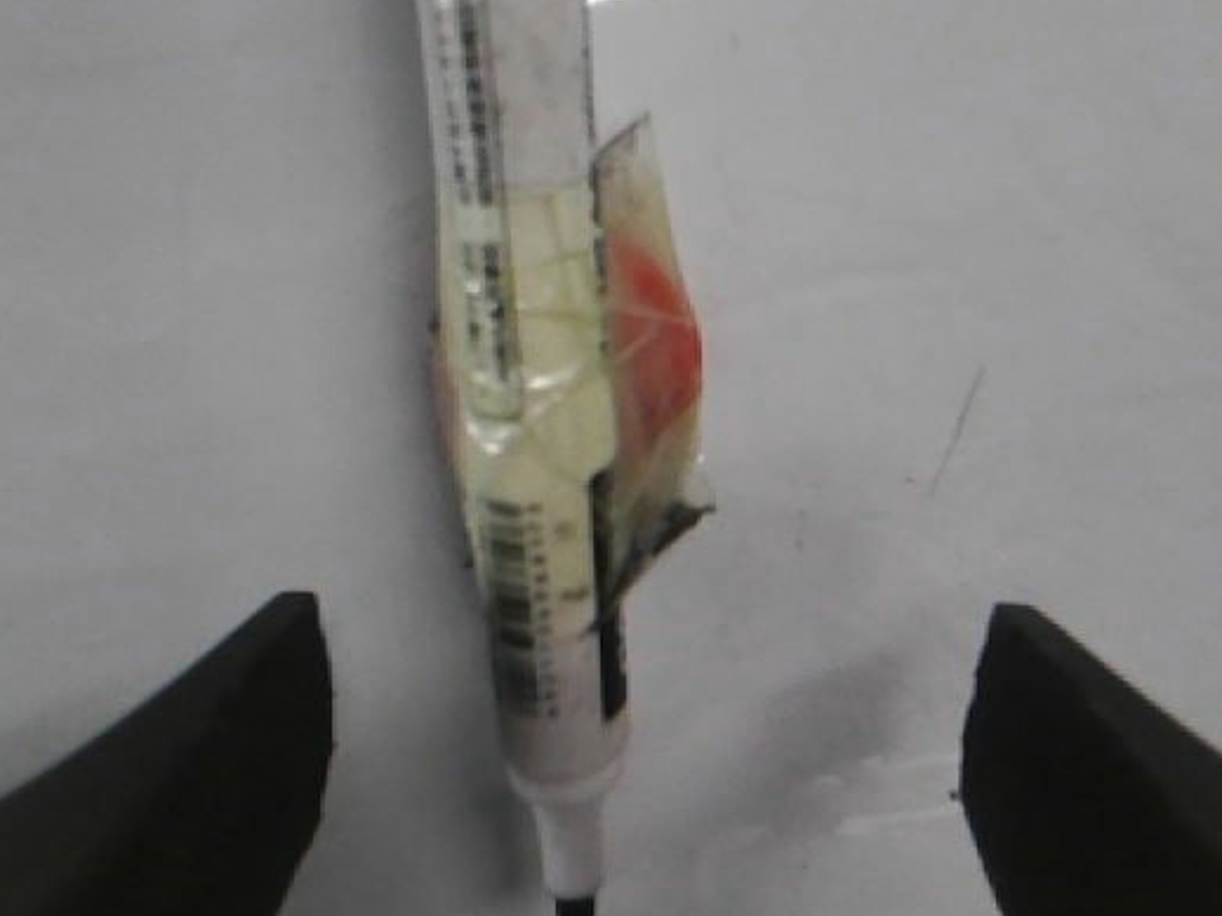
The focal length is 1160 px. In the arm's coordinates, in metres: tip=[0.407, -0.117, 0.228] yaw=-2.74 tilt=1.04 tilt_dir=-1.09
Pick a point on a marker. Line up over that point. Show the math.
Marker: pixel (514, 422)
Where the gripper would land: (686, 843)
Error right in the picture ~ -0.011 m
Error up in the picture ~ 0.017 m
Picture right, in the arm's axes = (cos(yaw), sin(yaw)) = (cos(-2.74), sin(-2.74)) = (-0.920, -0.391)
Picture up, in the arm's axes = (-sin(yaw), cos(yaw)) = (0.391, -0.920)
Move = error right * picture right + error up * picture up = -0.011 * (-0.920, -0.391) + 0.017 * (0.391, -0.920) = (0.017, -0.011) m
New position = tip + move = (0.407, -0.117) + (0.017, -0.011) = (0.424, -0.128) m
Length of the move = sqrt(0.017**2 + (-0.011)**2) = 0.02025 m
Already lined up (within 0.02 m)? 0.02025 >= 0.02, so no
